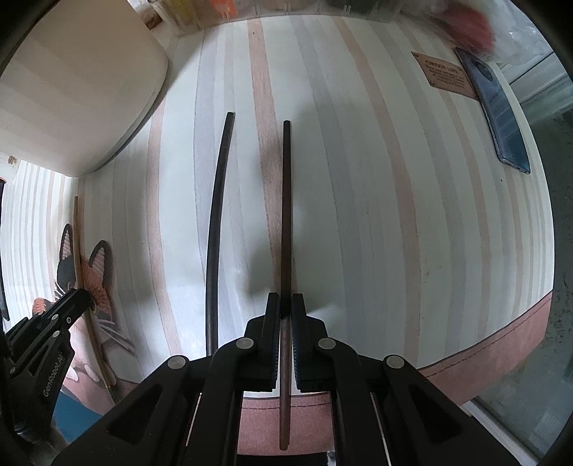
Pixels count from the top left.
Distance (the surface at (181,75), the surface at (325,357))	22 cm
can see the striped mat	1
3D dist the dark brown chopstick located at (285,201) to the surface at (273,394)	13 cm
